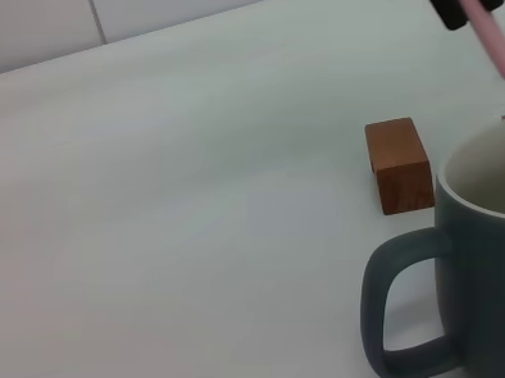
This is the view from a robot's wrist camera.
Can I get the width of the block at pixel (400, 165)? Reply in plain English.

The estimated width of the block at pixel (400, 165) is 0.029m.

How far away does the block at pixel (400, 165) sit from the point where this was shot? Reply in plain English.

The block at pixel (400, 165) has a depth from the camera of 0.415m.

